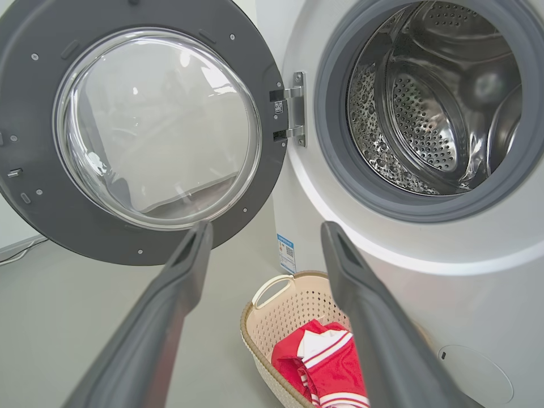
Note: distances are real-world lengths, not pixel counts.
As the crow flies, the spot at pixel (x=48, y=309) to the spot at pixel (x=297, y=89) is 34 inches.
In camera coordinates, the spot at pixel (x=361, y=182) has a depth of 20 inches.
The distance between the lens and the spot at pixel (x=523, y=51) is 12 inches.
